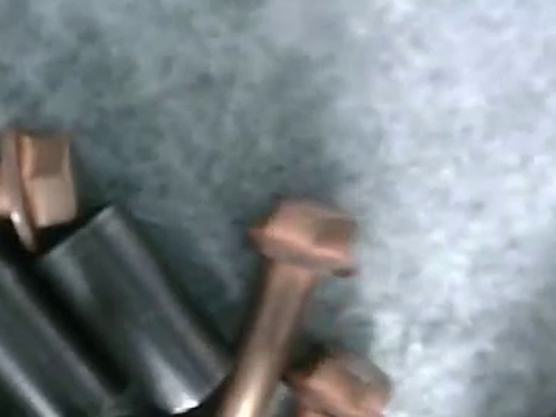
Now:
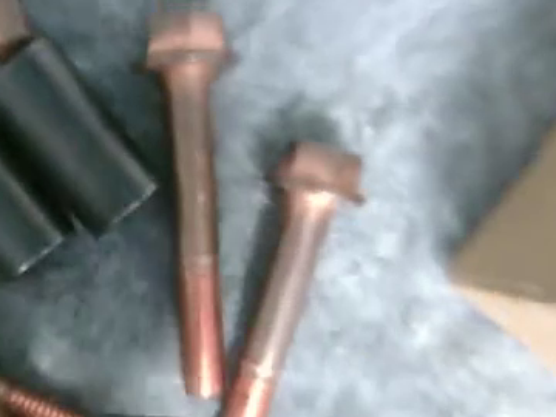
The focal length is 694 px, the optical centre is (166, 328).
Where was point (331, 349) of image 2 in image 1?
out of view
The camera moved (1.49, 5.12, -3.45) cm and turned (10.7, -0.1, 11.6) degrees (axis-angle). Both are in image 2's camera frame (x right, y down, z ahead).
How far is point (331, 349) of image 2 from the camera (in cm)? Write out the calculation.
In image 1: out of view, so can't triangulate
Estimated depth: about 14.8 cm
